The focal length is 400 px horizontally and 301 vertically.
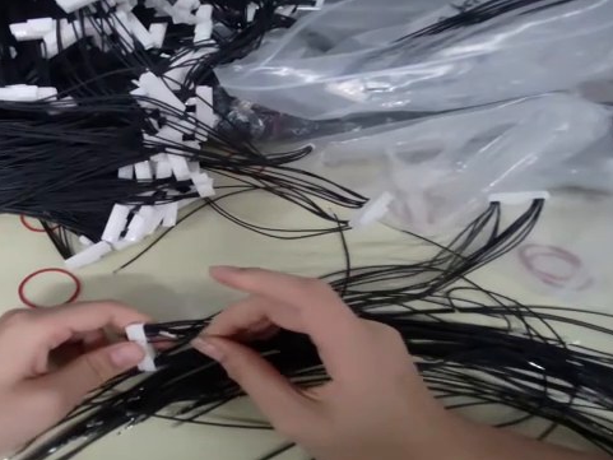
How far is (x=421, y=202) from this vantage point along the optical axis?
12.83 inches

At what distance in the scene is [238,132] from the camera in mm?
317

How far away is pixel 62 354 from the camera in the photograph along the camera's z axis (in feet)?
0.560

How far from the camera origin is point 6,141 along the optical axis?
0.200 metres

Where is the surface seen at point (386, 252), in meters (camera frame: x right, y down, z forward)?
(0.049, 0.020, 0.303)

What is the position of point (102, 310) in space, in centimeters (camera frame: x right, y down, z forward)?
(-8.8, 4.8, 16.0)

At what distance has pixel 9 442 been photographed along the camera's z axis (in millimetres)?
118

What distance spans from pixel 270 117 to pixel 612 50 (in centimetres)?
19.2

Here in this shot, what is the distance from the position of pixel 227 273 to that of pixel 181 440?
0.379 feet

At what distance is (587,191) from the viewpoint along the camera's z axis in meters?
0.400

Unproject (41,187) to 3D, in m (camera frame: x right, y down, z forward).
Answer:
(-0.162, -0.037, 0.217)

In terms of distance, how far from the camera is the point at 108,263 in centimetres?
23.2

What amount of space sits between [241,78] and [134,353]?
0.230 metres

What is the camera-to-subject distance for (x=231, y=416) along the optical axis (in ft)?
0.631

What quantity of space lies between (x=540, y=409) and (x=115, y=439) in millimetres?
213

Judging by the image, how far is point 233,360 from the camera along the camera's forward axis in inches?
6.50
